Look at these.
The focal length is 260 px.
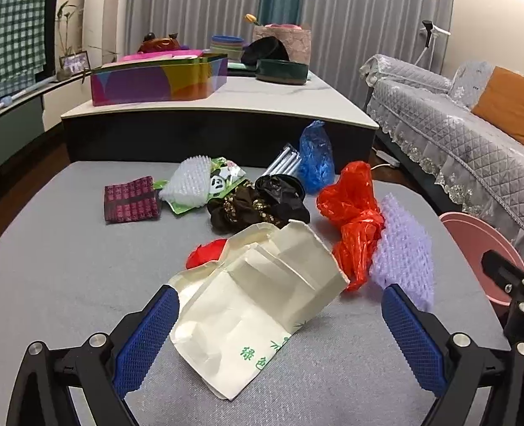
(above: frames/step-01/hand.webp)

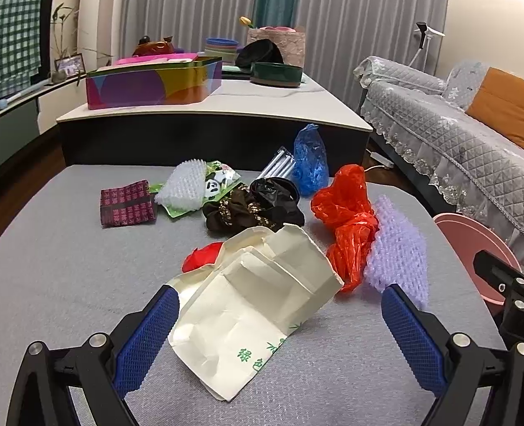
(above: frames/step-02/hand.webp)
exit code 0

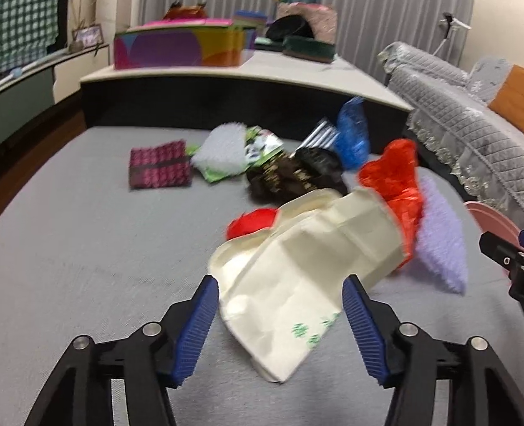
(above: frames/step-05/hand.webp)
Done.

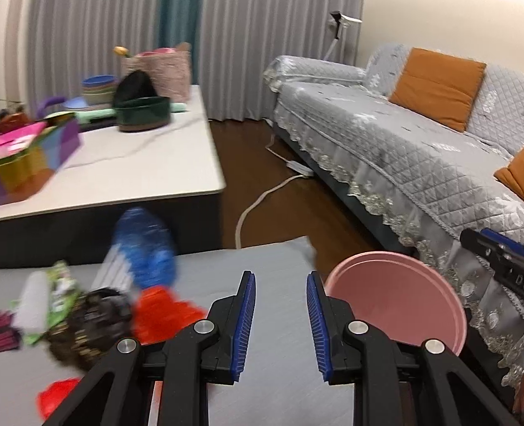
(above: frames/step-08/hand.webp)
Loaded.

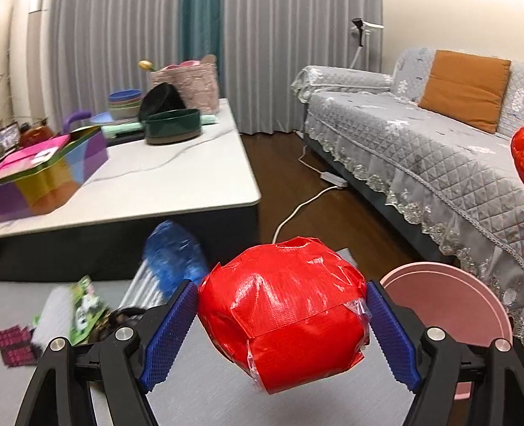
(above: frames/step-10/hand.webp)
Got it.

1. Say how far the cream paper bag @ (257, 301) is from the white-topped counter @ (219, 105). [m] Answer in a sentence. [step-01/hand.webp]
Between the cream paper bag @ (257, 301) and the white-topped counter @ (219, 105), the distance is 0.302 metres.
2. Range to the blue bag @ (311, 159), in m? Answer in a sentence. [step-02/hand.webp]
Looking through the camera, the blue bag @ (311, 159) is about 0.376 metres away.
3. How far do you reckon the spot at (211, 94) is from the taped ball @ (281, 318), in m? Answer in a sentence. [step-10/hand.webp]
Taking depth into account, the spot at (211, 94) and the taped ball @ (281, 318) are 0.799 metres apart.
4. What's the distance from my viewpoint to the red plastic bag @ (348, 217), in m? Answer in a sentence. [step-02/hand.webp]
The red plastic bag @ (348, 217) appears at a camera distance of 0.271 metres.
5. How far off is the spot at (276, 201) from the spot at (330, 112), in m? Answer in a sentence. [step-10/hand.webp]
A string stretched from the spot at (330, 112) to the spot at (276, 201) would measure 0.547 metres.
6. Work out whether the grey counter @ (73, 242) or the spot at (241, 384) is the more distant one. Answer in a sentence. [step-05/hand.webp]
Given the grey counter @ (73, 242) and the spot at (241, 384), the farther one from the lens is the grey counter @ (73, 242).
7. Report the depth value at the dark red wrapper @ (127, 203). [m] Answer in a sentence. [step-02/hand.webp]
The dark red wrapper @ (127, 203) lies at roughly 0.301 metres from the camera.
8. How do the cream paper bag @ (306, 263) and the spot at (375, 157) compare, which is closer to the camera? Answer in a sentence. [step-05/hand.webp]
Out of the cream paper bag @ (306, 263) and the spot at (375, 157), closest to the camera is the cream paper bag @ (306, 263).
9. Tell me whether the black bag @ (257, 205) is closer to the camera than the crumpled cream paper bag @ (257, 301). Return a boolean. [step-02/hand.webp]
false
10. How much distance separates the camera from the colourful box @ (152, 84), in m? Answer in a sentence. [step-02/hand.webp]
The colourful box @ (152, 84) is at a depth of 0.370 metres.
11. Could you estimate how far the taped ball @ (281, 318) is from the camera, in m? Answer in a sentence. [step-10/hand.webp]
The taped ball @ (281, 318) has a depth from the camera of 0.096 metres.
